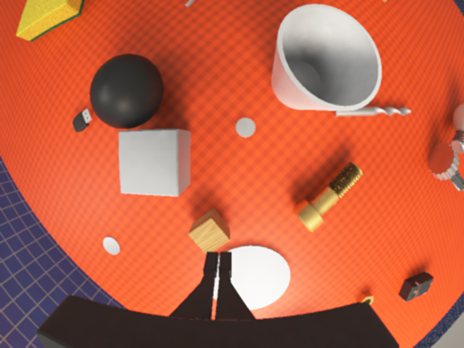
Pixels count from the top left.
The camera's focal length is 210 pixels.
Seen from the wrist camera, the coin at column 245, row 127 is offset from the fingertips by 0.8 in to the right.
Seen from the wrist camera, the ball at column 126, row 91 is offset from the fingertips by 2.6 in to the left.
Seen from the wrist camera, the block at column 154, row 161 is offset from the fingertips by 1.9 in to the left.
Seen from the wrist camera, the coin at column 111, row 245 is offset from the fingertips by 5.3 in to the left.
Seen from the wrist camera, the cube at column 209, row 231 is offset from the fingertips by 0.4 in to the left.
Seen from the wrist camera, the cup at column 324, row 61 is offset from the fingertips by 3.7 in to the right.
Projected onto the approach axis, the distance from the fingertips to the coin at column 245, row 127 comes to 2.7 in.
